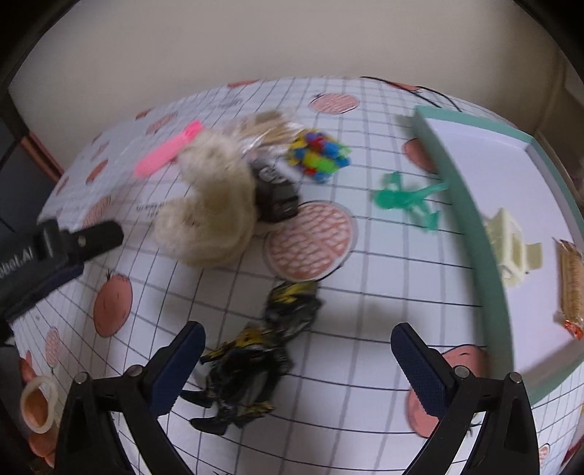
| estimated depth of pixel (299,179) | 18.5 centimetres. |
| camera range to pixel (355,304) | 13.4 centimetres. |
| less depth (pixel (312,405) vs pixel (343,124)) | Pixel (312,405). |
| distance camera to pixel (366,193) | 17.0 centimetres. |
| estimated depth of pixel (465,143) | 18.0 centimetres. |
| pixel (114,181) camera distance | 25.7 centimetres. |
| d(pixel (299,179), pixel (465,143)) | 20.6 centimetres. |
